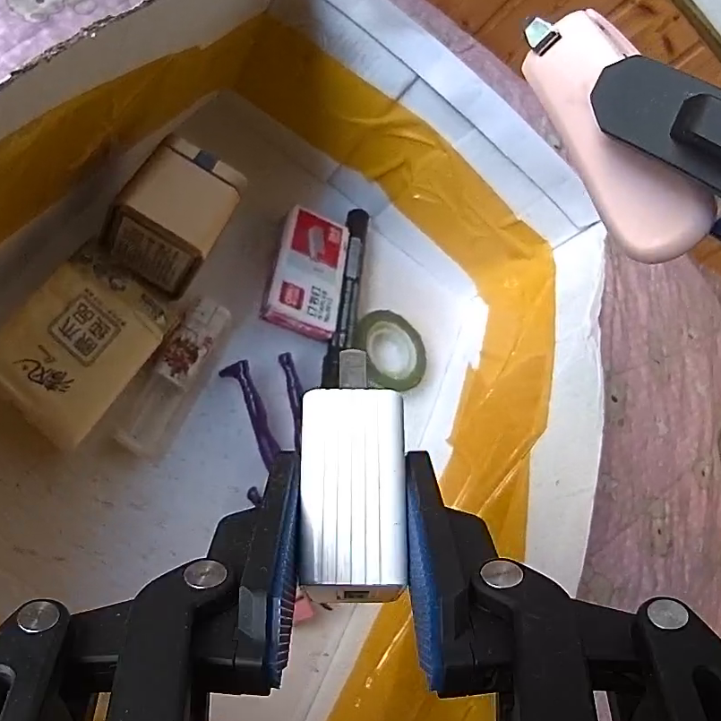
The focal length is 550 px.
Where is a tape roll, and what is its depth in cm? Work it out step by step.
Position in the image: (390, 343)
Opposite edges: (375, 311), (408, 389)
Size in pixels = sqrt((408 - 375)^2 + (389 - 311)^2) = 85 px
Actual size ≈ 4.7 cm
Distance = focal length * actual size / size in pixels = 550 * 4.7 / 85 = 30.4 cm
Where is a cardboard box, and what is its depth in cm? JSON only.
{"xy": [28, 158], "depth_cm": 15.2}
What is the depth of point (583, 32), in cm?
10.0
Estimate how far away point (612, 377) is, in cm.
43.6
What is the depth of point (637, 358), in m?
0.48
